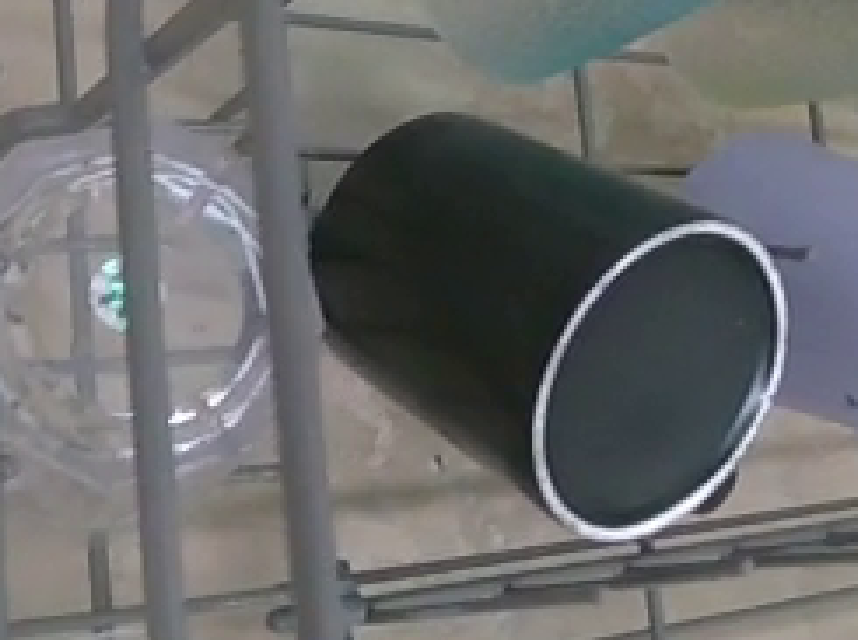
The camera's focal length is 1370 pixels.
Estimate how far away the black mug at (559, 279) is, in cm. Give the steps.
Physical span ~ 7.2 cm
Edge pixels: (473, 453), (611, 177)
Span in the image = sqrt((611 - 473)**2 + (453 - 177)**2) = 309 px
Depth = focal length * physical span / span in the image = 1370 * 7.2 / 309 = 31.9 cm
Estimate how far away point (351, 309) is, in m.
0.352
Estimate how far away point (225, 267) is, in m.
0.250
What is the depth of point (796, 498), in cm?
49.8
